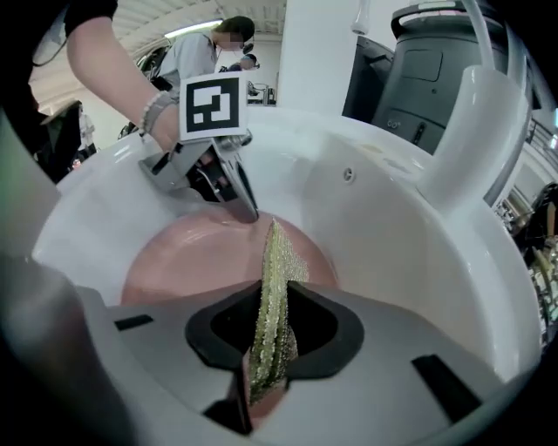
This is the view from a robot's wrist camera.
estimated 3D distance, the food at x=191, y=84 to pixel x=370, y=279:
Food not found
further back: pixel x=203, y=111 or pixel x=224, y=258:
Pixel x=224, y=258
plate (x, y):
x=182, y=261
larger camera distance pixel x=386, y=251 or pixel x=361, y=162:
Pixel x=361, y=162
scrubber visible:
Yep
